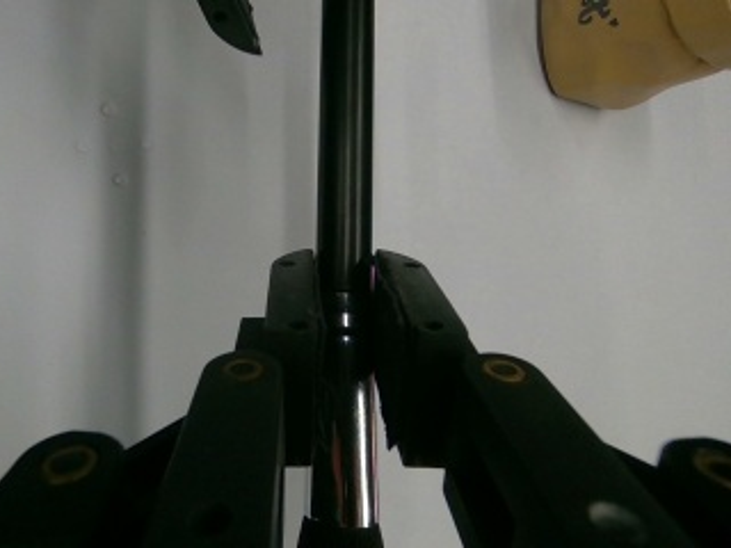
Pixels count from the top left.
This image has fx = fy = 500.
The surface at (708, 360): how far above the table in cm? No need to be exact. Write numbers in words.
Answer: zero centimetres
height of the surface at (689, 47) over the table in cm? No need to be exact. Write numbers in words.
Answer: six centimetres
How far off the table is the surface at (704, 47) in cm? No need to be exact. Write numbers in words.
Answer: six centimetres
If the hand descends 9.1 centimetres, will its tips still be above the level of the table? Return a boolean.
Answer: false
